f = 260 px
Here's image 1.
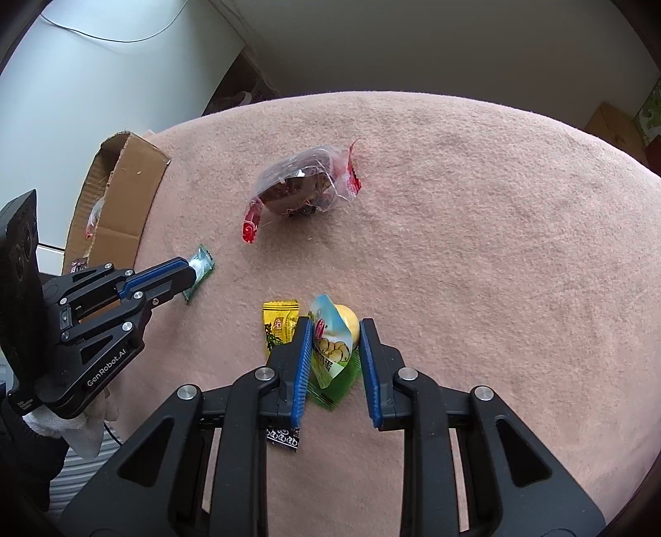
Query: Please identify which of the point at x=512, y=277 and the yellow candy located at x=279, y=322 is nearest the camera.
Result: the point at x=512, y=277
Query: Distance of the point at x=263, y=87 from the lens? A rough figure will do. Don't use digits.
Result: sixty centimetres
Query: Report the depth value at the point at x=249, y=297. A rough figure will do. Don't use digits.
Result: sixteen centimetres
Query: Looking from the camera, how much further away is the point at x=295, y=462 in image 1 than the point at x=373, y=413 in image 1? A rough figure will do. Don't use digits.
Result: six centimetres
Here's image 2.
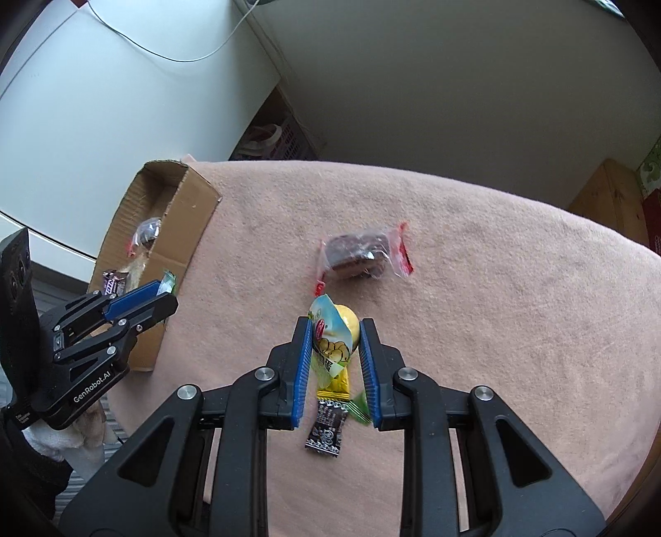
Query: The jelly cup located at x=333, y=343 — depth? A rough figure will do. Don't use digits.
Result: ten centimetres
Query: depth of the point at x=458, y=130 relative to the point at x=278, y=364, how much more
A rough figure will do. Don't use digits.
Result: forty-six centimetres
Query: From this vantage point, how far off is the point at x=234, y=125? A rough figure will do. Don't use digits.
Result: forty-nine centimetres
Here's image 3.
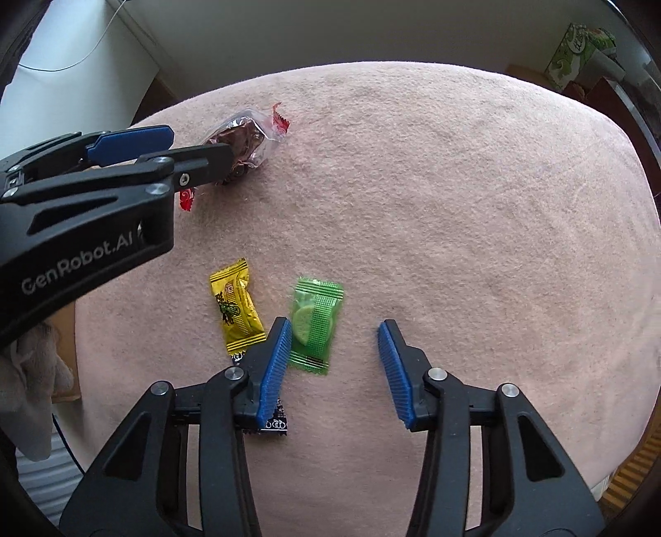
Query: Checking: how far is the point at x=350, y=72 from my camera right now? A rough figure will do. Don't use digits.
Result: fifteen centimetres
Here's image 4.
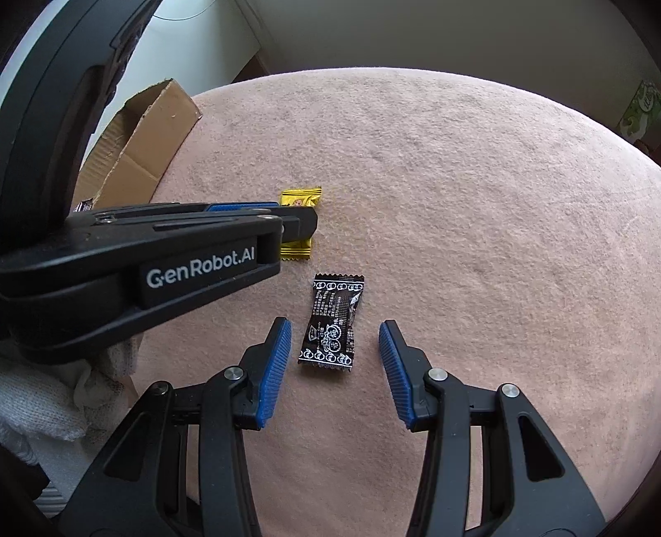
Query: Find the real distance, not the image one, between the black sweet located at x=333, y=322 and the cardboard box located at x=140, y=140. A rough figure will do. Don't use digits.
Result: twenty-six centimetres
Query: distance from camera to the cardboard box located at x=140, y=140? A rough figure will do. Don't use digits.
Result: eighteen centimetres
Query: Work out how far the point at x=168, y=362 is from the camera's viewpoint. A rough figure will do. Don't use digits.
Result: eighteen centimetres
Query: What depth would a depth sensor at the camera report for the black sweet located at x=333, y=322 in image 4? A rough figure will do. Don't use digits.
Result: fourteen centimetres
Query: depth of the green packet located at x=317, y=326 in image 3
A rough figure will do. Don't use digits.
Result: twelve centimetres
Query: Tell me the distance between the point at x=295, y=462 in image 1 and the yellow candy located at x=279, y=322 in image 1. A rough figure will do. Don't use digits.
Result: ten centimetres
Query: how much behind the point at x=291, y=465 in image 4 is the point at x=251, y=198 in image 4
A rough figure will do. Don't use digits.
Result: seven centimetres
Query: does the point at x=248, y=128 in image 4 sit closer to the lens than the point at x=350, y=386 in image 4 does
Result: nope
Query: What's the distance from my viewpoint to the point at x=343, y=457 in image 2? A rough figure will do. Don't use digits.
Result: sixteen centimetres
